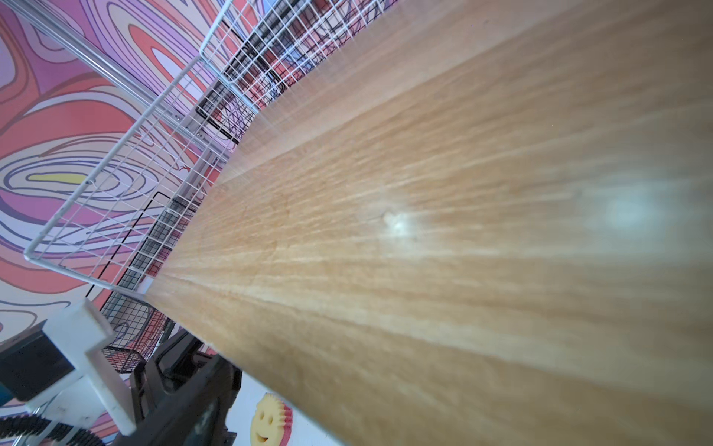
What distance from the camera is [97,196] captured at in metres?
0.60

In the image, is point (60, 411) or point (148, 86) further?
point (148, 86)

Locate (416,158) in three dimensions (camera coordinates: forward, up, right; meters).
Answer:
(0.074, 0.018, 0.022)

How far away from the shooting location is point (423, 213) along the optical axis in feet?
0.21

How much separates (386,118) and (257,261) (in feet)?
0.25

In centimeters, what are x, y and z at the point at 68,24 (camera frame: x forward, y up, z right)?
(56.2, 41.9, -61.7)

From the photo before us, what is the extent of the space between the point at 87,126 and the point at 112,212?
20.0cm

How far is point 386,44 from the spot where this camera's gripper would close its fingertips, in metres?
0.15

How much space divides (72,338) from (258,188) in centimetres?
14.4

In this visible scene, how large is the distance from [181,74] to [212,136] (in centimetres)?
35.8

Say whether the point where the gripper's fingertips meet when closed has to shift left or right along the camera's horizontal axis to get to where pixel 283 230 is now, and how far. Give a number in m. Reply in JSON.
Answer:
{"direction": "left", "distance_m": 0.024}

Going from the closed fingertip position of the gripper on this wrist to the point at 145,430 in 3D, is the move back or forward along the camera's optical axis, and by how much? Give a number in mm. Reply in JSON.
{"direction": "back", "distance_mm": 33}

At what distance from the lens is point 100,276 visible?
578 mm

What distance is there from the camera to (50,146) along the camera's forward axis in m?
0.55

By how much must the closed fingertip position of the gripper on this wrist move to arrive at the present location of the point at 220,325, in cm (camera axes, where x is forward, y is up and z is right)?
(1.1, 0.9, -5.0)

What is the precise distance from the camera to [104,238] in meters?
0.60

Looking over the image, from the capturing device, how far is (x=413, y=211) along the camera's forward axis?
65 mm

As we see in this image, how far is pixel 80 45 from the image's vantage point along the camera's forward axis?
580 millimetres

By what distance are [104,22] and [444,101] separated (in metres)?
0.80

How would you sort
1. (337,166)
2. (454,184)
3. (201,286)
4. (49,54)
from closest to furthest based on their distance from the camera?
(454,184), (337,166), (201,286), (49,54)

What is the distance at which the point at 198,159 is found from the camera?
0.75 metres

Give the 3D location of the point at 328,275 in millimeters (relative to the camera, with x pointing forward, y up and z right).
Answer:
(78, -16, -4)

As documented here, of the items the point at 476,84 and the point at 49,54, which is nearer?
the point at 476,84

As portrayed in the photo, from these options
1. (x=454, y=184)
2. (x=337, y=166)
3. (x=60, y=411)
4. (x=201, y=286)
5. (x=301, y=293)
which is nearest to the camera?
(x=454, y=184)

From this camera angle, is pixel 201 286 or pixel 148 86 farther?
pixel 148 86

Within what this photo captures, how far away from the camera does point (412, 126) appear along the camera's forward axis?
0.08 meters

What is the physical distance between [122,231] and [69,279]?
0.13 m
